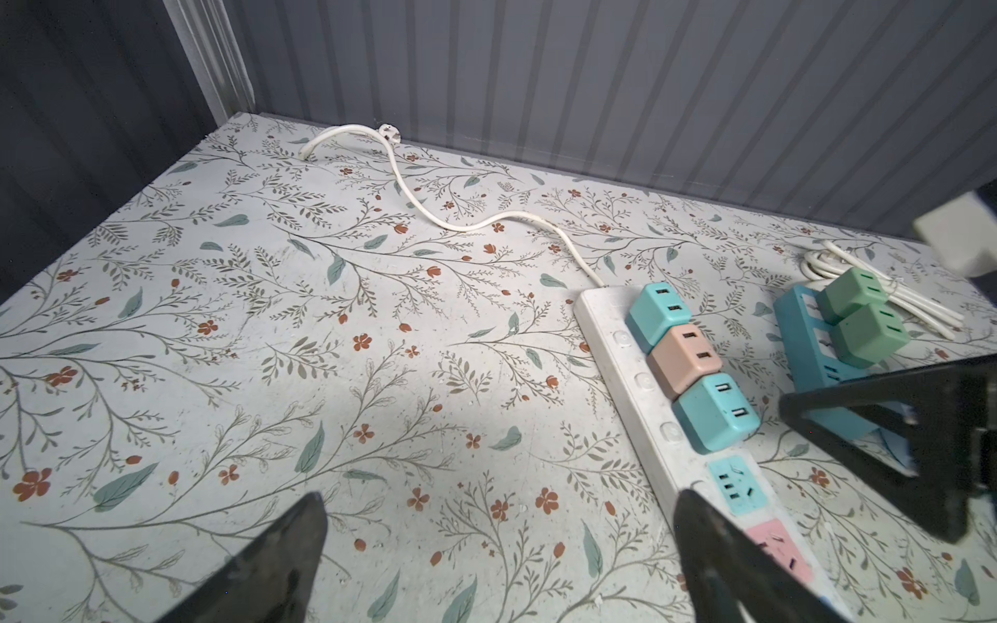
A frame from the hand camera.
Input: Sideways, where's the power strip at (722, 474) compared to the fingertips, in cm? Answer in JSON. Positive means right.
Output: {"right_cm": 17}
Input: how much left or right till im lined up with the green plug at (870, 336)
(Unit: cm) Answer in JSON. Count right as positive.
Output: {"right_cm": 34}
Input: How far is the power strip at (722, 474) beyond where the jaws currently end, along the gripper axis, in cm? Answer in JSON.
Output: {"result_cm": 12}
